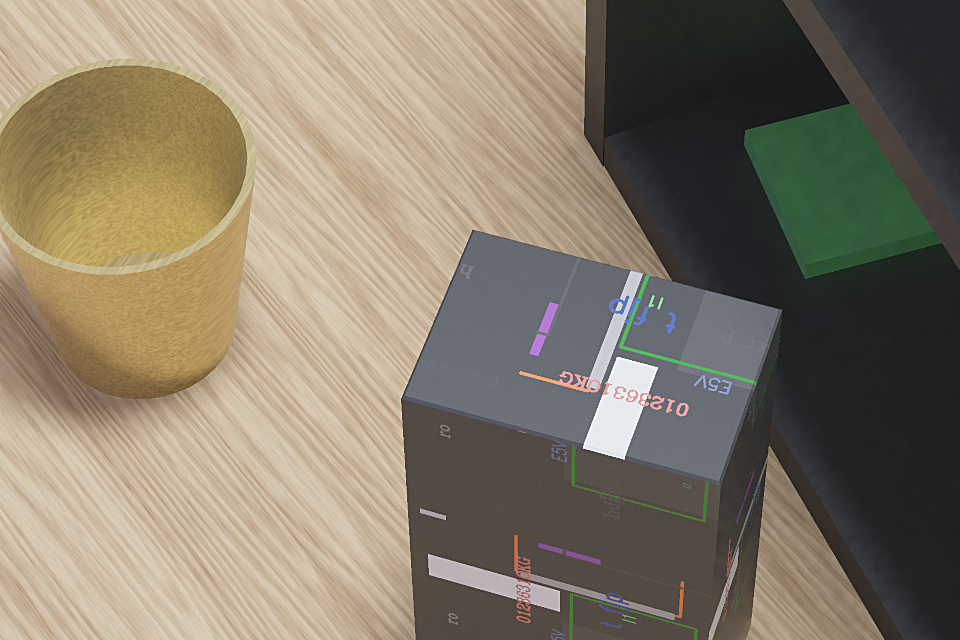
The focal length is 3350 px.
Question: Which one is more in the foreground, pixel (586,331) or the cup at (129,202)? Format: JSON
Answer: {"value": "pixel (586,331)"}

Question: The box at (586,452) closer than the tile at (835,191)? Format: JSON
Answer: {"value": true}

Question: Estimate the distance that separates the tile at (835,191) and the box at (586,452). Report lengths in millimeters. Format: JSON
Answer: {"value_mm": 270}

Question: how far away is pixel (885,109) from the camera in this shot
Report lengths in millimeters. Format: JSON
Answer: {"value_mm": 921}

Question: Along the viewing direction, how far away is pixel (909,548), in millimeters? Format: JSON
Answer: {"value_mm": 1084}

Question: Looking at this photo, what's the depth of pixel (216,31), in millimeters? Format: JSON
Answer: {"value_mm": 1237}

